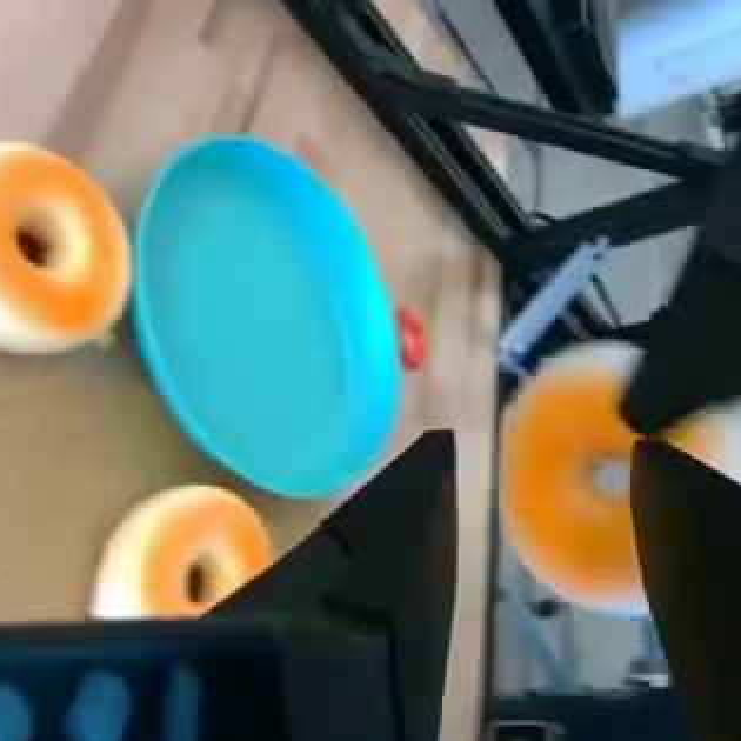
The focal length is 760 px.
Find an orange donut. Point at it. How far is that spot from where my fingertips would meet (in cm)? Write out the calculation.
Where the fingertips would meet: at (557, 470), depth: about 11.0 cm
Orange donut: at (189, 542), depth: about 31.5 cm
Forward = object depth - fingertip depth = 31.5 - 11.0 = 20.5 cm
Right of the fingertips: about -13.3 cm
Down from the fingertips: about 6.6 cm
Distance = sqrt(forward^2 + right^2 + down^2) = sqrt(20.5^2 + (-13.3)^2 + 6.6^2) = 25.3 cm
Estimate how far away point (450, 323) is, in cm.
62.3
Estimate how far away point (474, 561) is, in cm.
56.2
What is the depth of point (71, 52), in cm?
35.6
